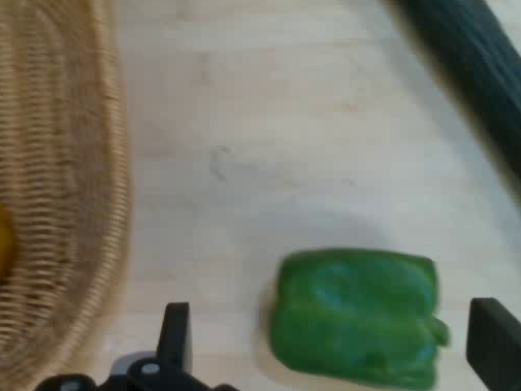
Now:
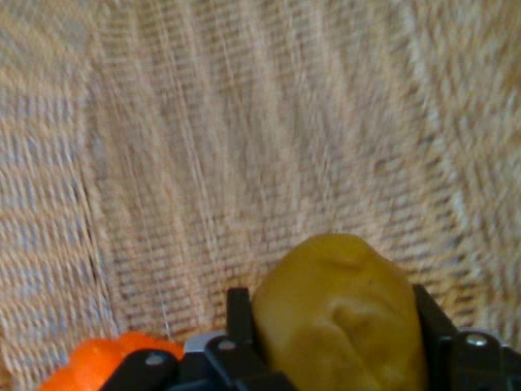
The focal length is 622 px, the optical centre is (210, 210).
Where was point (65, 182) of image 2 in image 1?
out of view
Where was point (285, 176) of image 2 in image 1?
out of view
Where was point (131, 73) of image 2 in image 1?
out of view
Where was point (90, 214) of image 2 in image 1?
out of view
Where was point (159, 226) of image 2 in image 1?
out of view
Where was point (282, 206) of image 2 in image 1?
out of view
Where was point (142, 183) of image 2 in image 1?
out of view
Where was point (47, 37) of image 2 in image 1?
out of view
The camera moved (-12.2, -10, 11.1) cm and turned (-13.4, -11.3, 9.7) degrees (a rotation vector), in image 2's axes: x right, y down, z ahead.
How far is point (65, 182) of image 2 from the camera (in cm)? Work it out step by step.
Same point in image 1: out of view, so can't triangulate
Depth by eye ≈ 32.1 cm
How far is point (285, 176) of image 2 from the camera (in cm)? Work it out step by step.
Same point in image 1: out of view, so can't triangulate
Depth by eye ≈ 29.1 cm
